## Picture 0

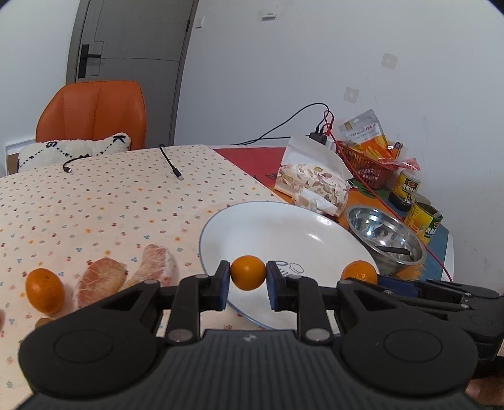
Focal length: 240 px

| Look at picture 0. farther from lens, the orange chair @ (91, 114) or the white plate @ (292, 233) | The orange chair |
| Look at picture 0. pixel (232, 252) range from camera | 26.2 cm |
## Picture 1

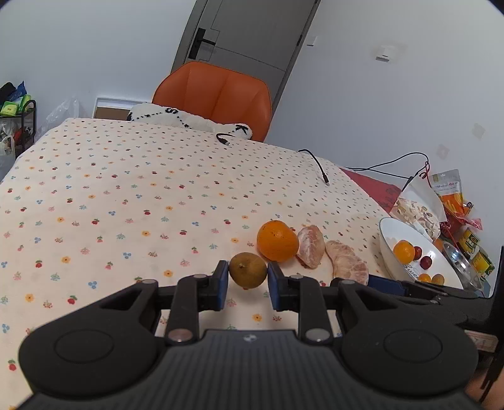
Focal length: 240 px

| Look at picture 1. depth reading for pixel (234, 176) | 36.5 cm |
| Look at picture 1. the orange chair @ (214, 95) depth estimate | 87.2 cm |
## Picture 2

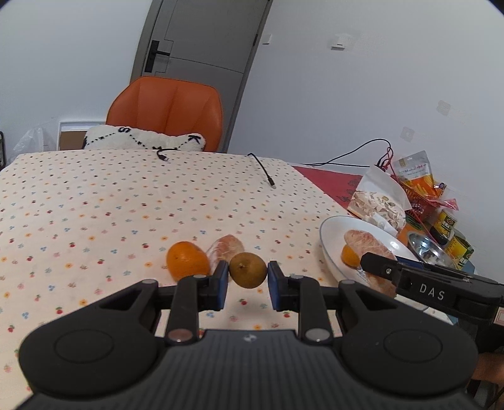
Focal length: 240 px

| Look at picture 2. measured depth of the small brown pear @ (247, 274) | 14.7 cm |
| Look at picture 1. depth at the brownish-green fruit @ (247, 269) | 14.8 cm |
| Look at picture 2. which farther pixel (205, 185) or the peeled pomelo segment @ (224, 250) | Pixel (205, 185) |
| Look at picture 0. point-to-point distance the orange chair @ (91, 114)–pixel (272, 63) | 82.1 cm |
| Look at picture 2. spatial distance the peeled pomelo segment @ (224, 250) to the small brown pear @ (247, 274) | 10.6 cm |
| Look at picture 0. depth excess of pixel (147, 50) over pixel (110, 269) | 104.9 cm |
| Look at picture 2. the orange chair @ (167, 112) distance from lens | 85.6 cm |
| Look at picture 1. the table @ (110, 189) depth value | 23.2 cm |
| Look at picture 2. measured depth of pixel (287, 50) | 127.5 cm |
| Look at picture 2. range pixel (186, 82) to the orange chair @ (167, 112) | 15.5 cm |
